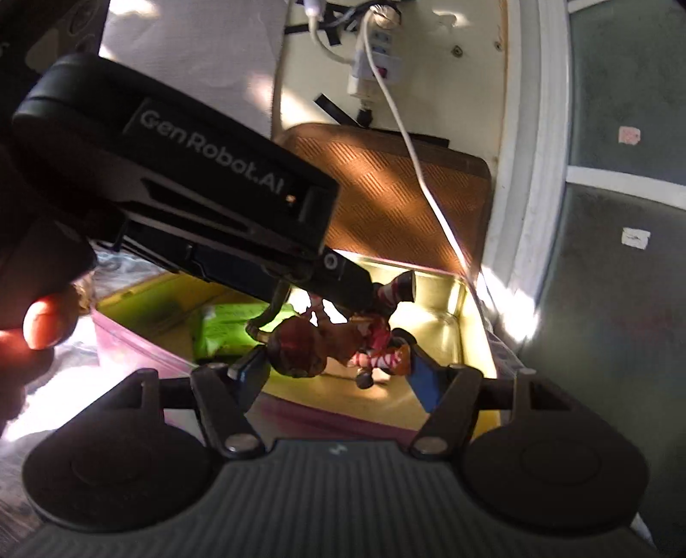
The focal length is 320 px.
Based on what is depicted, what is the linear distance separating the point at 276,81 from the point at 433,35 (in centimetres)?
27.5

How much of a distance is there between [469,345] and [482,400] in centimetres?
24.3

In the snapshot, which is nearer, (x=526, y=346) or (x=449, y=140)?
(x=526, y=346)

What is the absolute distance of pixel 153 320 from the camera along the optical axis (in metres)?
0.284

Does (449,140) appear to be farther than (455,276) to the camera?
Yes

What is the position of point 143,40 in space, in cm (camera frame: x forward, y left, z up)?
(35.7, 32.0, 39.4)

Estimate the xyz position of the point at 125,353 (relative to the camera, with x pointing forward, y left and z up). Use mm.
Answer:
(187, 147, -55)

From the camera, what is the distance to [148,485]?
0.130ft

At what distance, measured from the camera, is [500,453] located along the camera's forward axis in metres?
0.049

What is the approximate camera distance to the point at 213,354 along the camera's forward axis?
0.278 metres

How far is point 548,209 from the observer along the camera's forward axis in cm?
36.8

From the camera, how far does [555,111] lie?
0.329 meters

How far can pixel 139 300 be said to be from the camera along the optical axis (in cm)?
26.2

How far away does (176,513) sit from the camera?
0.035 m

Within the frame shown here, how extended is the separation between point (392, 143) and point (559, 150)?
0.814 feet

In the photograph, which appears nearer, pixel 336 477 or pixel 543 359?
pixel 336 477

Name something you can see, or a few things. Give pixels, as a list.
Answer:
- bed (55,403)

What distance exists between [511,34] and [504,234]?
38.2 cm
